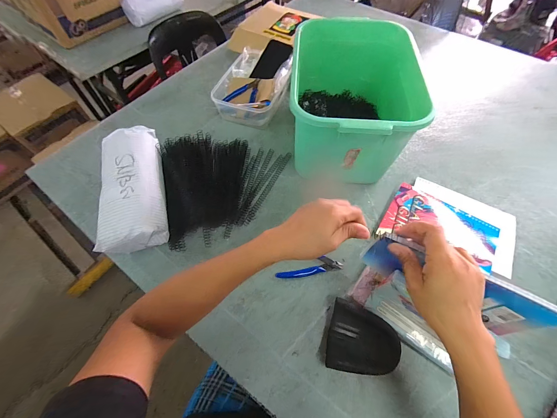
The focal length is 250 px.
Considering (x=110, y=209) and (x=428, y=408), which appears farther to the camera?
(x=110, y=209)

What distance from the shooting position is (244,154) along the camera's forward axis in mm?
596

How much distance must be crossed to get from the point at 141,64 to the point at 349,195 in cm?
143.7

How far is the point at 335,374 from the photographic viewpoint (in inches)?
15.07

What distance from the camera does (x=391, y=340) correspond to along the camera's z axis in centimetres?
37.9

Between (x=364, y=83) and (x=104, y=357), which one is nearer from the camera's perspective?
(x=104, y=357)

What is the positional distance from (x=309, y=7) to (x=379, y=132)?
96.5 cm

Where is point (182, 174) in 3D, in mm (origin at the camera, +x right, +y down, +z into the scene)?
(-198, -71, 511)

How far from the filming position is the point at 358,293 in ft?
1.37

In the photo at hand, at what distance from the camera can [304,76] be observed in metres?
0.69

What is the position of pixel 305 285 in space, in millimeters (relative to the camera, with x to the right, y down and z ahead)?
(49, 140, 450)

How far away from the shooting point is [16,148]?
173.2 cm

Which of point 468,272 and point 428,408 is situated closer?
point 468,272

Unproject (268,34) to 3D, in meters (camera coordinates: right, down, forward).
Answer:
(-0.029, -0.528, 0.744)

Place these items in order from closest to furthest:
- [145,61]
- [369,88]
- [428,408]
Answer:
[428,408]
[369,88]
[145,61]

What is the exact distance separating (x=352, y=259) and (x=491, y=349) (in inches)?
9.47

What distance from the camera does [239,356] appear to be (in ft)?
1.29

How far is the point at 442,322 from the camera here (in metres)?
0.24

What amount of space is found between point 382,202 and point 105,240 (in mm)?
537

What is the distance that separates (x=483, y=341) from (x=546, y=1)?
106.69 inches

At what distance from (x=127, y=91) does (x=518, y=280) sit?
1706 millimetres

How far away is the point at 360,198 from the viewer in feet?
1.77

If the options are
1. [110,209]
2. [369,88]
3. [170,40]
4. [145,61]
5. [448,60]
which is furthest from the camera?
[145,61]
